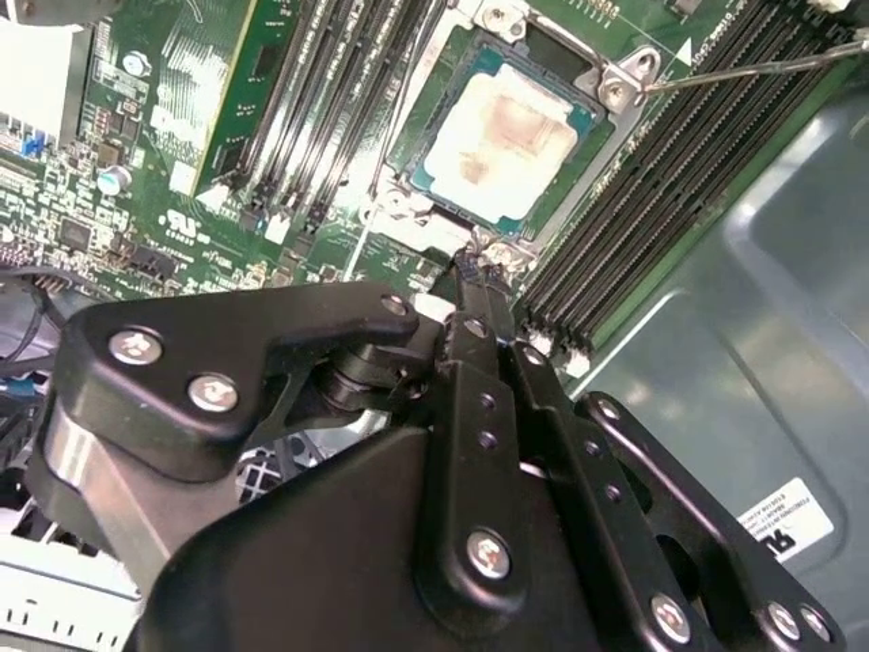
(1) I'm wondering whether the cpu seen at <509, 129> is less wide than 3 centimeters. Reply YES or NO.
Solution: NO
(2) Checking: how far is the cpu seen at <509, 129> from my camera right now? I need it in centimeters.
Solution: 18.3
